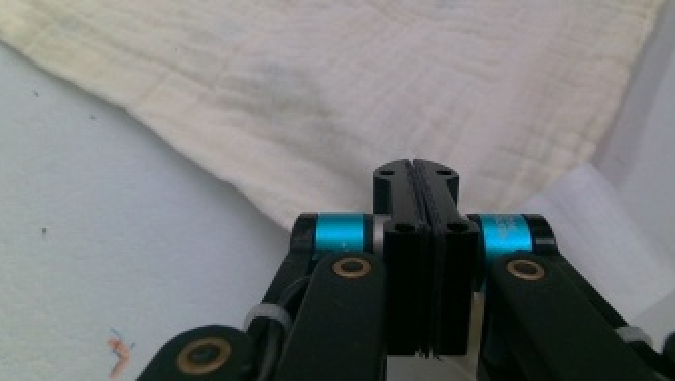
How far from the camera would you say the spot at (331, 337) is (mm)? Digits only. 58
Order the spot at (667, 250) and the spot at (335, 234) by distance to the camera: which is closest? spot at (335, 234)
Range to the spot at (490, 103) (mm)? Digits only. 157
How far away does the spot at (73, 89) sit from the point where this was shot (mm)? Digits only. 187
